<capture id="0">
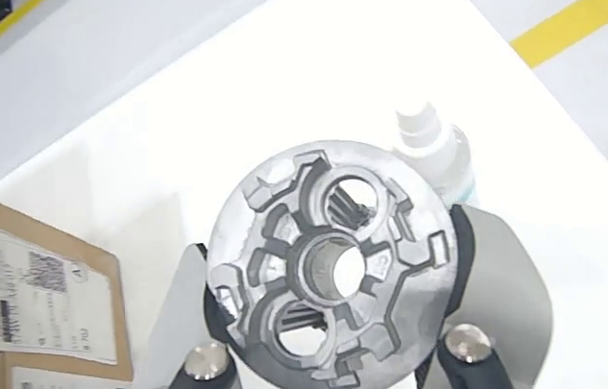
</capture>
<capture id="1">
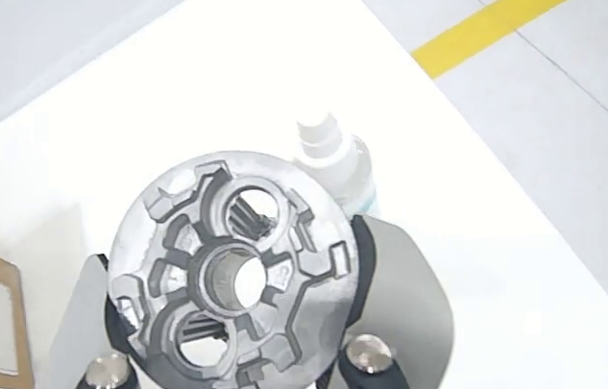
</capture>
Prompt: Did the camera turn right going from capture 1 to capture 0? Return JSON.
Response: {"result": "no"}

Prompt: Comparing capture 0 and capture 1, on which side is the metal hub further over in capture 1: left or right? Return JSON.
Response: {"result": "left"}

